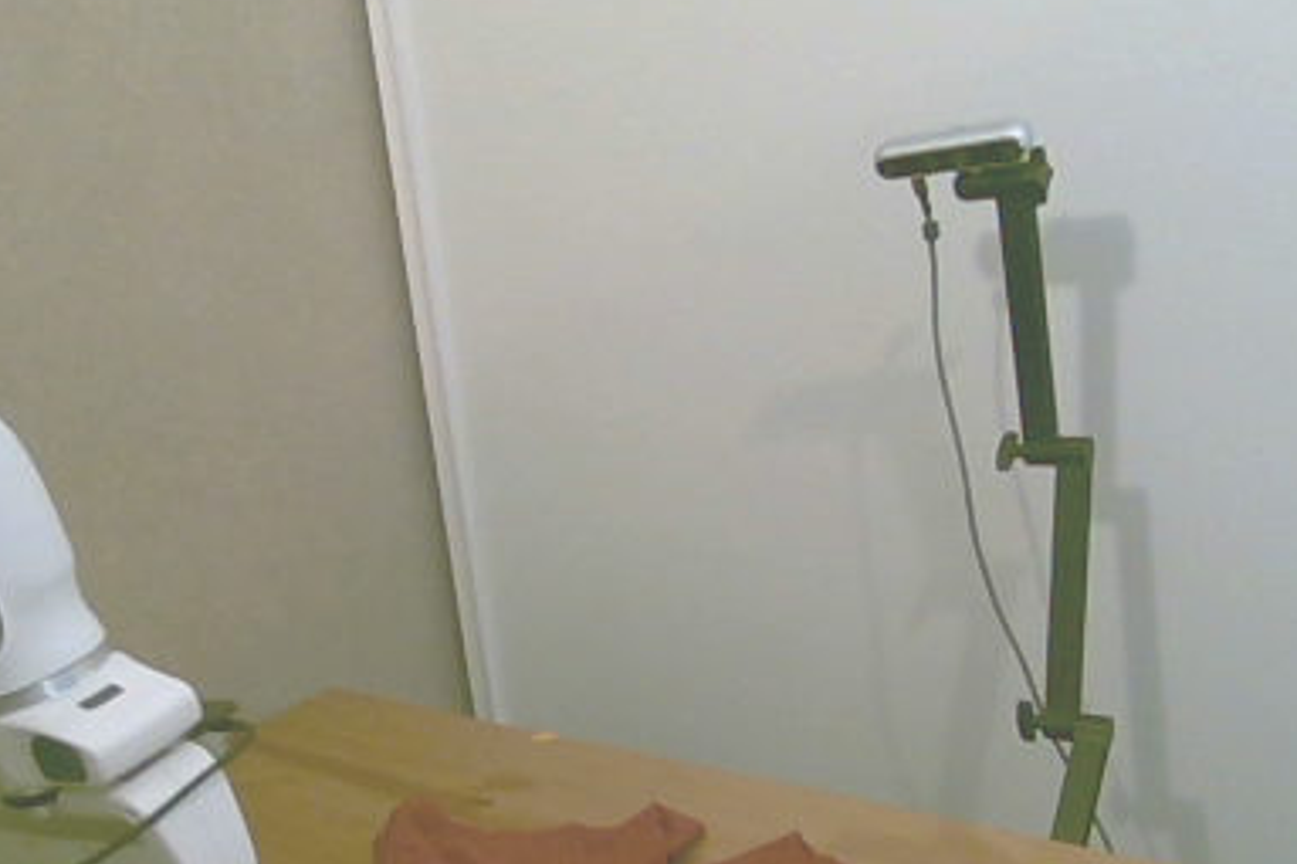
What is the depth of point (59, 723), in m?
0.614
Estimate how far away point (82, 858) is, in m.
0.669
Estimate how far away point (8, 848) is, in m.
0.705
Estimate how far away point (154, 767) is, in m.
0.620
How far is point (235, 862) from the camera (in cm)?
63.9
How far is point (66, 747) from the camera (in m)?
0.612
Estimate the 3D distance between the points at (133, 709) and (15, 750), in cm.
6.1
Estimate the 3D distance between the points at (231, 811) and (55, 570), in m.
0.145
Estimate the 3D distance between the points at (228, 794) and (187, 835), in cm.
3.0
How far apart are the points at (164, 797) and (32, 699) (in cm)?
8.1
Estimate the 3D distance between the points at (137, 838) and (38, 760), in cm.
5.9
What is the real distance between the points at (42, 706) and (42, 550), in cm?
7.4
